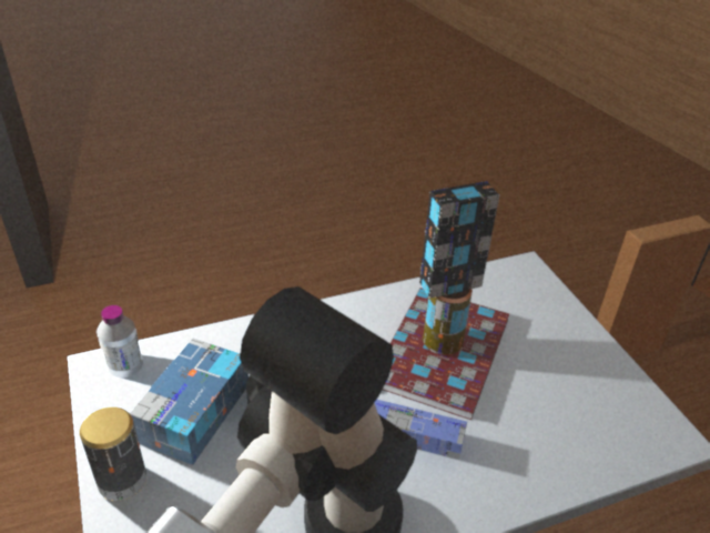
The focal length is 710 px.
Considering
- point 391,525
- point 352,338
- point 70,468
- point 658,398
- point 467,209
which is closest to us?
point 352,338

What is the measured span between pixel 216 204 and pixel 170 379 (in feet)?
6.283

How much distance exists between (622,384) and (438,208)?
0.443 m

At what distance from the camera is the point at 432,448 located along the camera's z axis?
100.8cm

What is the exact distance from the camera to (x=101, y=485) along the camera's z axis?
0.920 meters

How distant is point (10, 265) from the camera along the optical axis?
2.530m

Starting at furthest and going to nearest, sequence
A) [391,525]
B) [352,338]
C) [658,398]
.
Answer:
[658,398] > [391,525] > [352,338]

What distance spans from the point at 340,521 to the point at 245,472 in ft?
0.593

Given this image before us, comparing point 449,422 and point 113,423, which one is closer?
point 113,423

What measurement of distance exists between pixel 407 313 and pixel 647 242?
1006mm

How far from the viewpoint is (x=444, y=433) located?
1000mm

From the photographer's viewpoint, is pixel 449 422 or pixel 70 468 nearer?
pixel 449 422

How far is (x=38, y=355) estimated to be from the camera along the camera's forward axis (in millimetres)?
2198

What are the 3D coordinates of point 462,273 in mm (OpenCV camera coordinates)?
(161, 11, 1059)

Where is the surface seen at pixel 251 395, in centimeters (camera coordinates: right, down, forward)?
(-15.1, 18.8, 102.6)

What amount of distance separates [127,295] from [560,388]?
1.717m

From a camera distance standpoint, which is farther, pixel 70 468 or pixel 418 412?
pixel 70 468

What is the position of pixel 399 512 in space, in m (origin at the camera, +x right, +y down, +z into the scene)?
(0.058, 0.314, 0.902)

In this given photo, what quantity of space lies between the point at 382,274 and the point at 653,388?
1489 millimetres

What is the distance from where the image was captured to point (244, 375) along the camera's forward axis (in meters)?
1.077

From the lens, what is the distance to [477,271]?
3.502ft

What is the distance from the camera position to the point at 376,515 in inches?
34.56

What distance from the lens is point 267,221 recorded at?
2790 millimetres
